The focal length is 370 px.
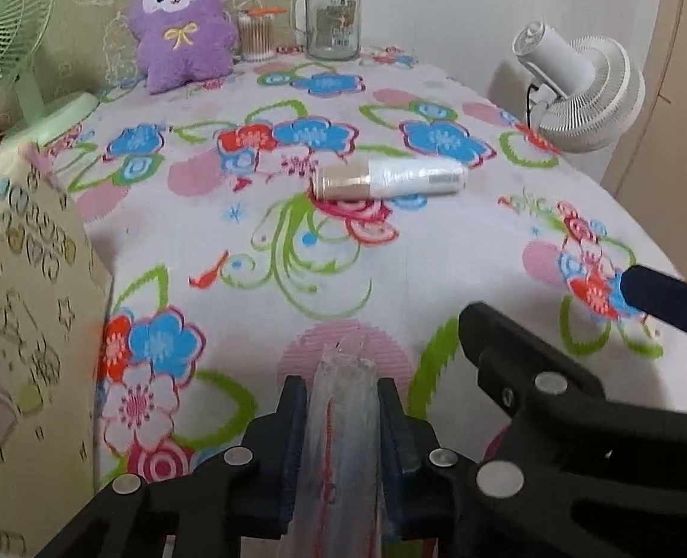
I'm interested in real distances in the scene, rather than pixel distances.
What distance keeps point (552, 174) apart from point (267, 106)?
0.277m

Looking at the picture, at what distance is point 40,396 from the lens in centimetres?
8.9

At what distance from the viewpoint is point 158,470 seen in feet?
0.385

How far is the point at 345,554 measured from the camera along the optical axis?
75 mm

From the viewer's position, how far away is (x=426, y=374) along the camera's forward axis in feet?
0.494

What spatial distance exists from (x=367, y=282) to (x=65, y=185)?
11.41 inches

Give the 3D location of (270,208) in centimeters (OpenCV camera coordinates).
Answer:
(-4.5, -4.4, 22.2)

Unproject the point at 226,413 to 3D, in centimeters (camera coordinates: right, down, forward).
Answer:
(-4.7, 5.4, 13.7)

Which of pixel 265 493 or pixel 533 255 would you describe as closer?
pixel 265 493

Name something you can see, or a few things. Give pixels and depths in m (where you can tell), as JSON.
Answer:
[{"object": "glass mug jar", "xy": [334, 15]}, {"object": "clear plastic bag", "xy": [331, 502]}, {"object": "white fan", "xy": [582, 89], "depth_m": 0.537}, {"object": "flowered tablecloth", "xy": [272, 293], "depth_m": 0.179}]

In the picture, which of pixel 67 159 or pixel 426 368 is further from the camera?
pixel 67 159

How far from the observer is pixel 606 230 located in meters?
0.224

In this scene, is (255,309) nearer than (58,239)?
No

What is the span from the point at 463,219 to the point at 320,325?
4.62 inches

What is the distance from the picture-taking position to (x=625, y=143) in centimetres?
89.1

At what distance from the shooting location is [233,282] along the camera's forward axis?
0.597 feet

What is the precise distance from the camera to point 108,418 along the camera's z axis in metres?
0.130

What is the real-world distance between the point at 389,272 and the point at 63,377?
0.525 ft
